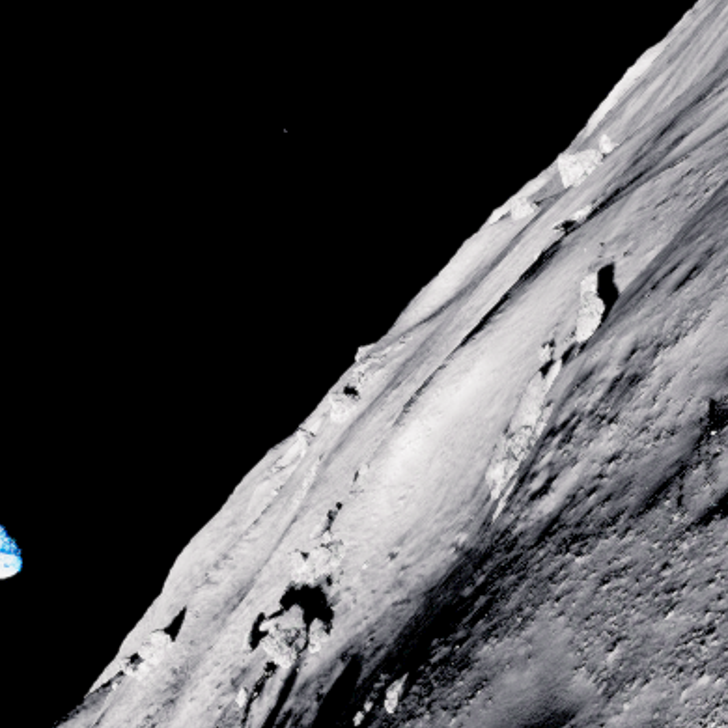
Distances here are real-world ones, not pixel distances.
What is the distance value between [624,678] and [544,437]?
5831 mm

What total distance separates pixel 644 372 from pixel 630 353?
793mm

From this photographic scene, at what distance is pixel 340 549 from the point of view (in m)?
20.7

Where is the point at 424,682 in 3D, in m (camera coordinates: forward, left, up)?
(7.56, -0.81, -4.03)

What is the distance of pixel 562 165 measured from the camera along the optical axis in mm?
44171

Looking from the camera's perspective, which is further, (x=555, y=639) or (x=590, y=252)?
(x=590, y=252)

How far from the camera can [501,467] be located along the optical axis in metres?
11.7

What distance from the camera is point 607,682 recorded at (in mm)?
4277

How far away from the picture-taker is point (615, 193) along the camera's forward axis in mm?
20578

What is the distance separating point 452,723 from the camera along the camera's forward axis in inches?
238

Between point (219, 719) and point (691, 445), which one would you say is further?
point (219, 719)

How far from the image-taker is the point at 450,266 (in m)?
75.5

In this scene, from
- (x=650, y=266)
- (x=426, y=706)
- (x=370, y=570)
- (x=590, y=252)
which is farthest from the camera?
(x=370, y=570)

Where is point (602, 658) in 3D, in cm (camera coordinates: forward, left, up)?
(455, -189, -232)

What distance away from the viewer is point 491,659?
629 cm

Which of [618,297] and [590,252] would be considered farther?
[590,252]

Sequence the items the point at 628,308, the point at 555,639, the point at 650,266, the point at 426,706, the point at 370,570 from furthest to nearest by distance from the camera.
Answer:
the point at 370,570 > the point at 650,266 > the point at 628,308 > the point at 426,706 > the point at 555,639

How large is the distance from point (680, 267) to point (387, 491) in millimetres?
13474

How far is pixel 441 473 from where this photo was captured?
17.0m

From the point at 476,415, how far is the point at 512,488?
240 inches

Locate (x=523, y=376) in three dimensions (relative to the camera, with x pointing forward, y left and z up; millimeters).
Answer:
(14375, -3993, -298)

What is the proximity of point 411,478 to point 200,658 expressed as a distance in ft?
130

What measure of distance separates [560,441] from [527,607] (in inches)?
120
